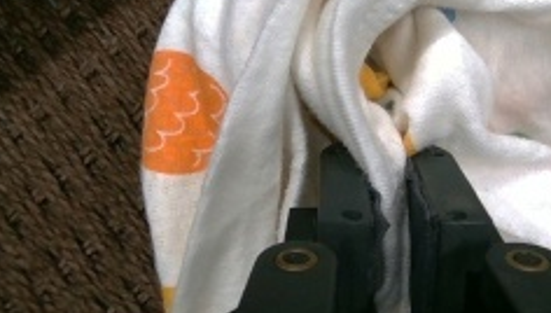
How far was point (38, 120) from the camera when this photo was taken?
0.203 m

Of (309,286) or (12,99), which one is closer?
(309,286)

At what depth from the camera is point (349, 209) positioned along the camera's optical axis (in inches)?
3.39

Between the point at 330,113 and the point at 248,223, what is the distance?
3.6 centimetres

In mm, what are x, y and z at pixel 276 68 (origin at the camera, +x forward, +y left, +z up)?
(106, -1, 18)

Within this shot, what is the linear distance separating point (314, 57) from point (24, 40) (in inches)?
5.78

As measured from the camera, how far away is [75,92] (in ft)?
0.660

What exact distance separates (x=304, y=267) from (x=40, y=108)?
16.1 cm

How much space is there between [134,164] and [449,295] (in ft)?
0.459

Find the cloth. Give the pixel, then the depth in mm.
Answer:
[482, 47], 126 mm

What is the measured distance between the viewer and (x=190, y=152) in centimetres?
13.5

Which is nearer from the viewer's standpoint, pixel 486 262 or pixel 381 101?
pixel 486 262

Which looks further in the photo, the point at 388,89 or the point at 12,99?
the point at 12,99

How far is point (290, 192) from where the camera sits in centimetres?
12.2

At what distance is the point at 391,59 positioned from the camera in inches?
4.77

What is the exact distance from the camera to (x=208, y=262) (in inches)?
4.81

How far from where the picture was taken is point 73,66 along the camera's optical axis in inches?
7.96

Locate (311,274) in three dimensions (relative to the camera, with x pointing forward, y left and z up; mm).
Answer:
(71, -5, -17)
